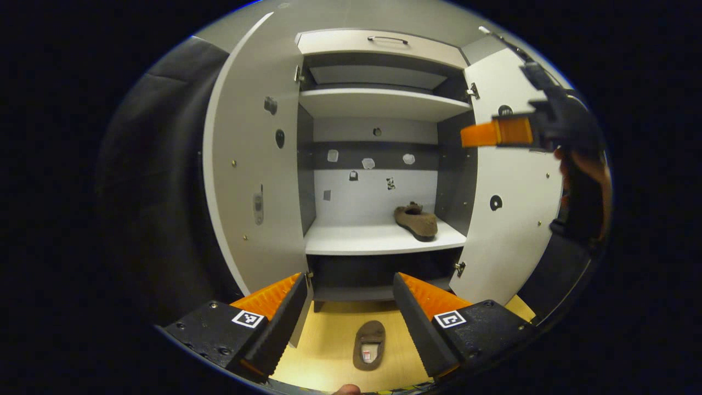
Operator: Taking depth into account, what's the distance between the spot at pixel [272, 84] and the spot at pixel [343, 332]? Give it in meters.
Robot: around 0.722 m
Operator: Taking depth into account, what's the distance between the spot at pixel [261, 165] and the spot at pixel [374, 247]? Give it in meters.
Robot: around 0.338 m
Operator: Taking depth into account, what's the distance between the spot at pixel [248, 228] and the spot at pixel [454, 197]? Give it in meters.
Robot: around 0.572 m
Operator: Is the spot at pixel [231, 161] at less than 0.4 m from the camera? Write 1 for yes and 0 for no.
Robot: 1
